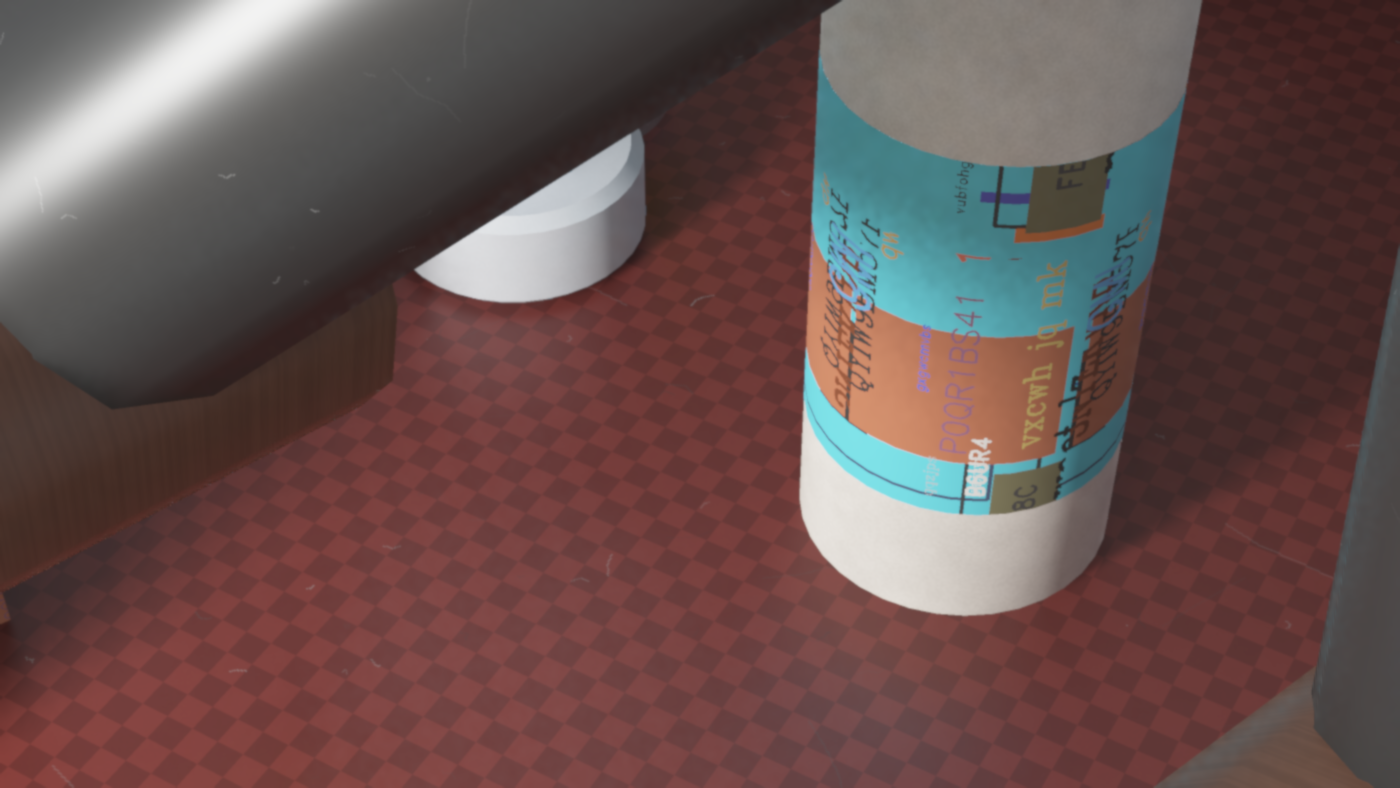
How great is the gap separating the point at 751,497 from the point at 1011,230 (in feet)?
0.507

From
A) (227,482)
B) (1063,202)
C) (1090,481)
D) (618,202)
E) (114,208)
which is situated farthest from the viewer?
(618,202)

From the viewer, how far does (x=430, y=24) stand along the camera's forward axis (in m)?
0.270

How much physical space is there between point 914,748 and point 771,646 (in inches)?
1.96

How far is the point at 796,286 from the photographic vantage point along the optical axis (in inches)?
28.36

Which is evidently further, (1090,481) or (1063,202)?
(1090,481)

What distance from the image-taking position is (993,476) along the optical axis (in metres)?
0.584

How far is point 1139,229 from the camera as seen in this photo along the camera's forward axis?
21.50 inches

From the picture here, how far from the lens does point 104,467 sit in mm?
330

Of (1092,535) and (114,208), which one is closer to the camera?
(114,208)

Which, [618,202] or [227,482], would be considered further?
[618,202]

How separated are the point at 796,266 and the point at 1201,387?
133 mm

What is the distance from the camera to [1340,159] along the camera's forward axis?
768 millimetres

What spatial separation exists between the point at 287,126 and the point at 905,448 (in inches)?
12.67

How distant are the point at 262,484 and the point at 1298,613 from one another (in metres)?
0.294

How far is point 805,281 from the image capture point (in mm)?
722

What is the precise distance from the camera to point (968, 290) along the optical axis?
541 millimetres

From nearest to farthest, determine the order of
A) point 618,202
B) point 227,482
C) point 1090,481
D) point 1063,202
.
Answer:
point 1063,202 → point 1090,481 → point 227,482 → point 618,202

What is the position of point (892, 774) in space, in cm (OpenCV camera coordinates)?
(4.9, 9.8, 58.3)

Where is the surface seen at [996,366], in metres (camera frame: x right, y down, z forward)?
(0.073, -0.007, 0.557)

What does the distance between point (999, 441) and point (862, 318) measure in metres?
0.048

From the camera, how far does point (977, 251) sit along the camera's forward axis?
1.747 feet

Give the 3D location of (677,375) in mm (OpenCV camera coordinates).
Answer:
(-7, -6, 691)
